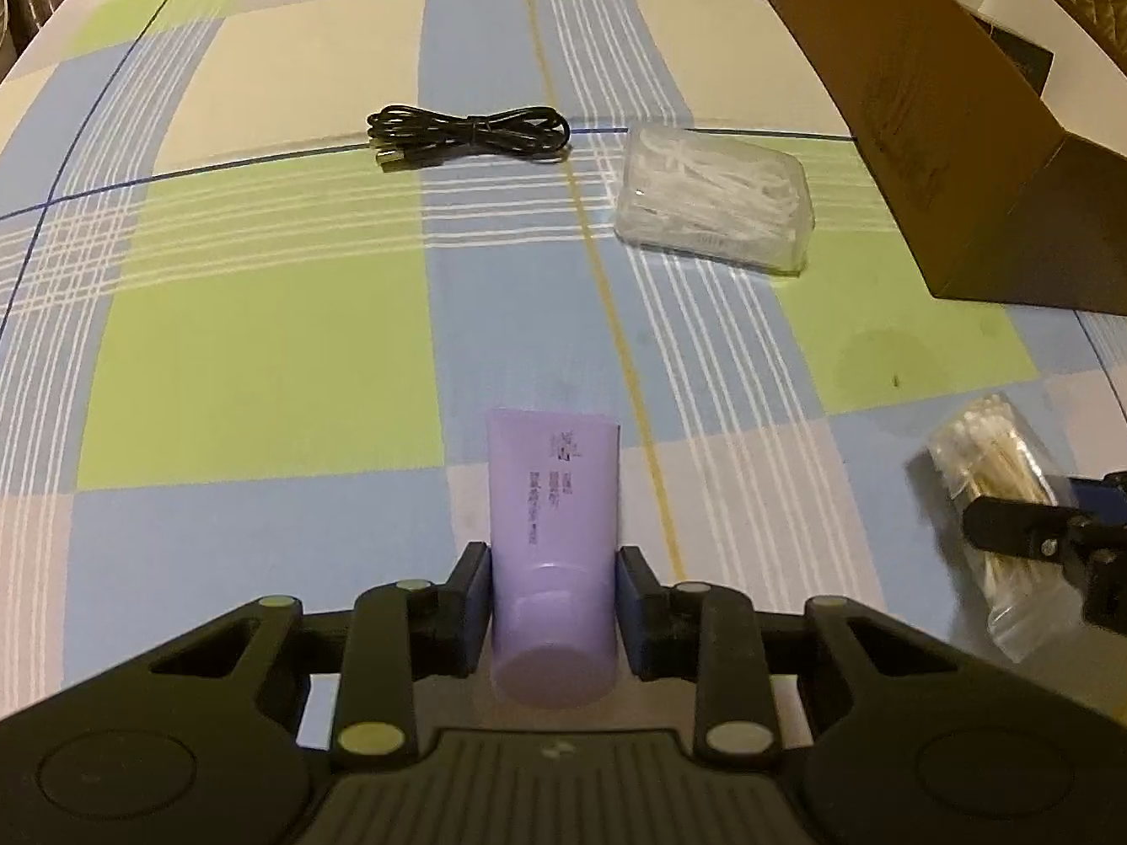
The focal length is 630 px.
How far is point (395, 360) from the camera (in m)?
0.23
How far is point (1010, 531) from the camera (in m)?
0.16
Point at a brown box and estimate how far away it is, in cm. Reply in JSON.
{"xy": [1062, 196], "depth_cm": 19.5}
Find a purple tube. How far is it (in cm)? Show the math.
Pixel: (552, 462)
Opposite edges: (492, 558), (614, 558)
Apparent size = 614 - 492 = 122 px
Actual size ~ 2.9 cm
Depth = focal length * actual size / apparent size = 630 * 2.9 / 122 = 15.0 cm
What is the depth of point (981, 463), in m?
0.18
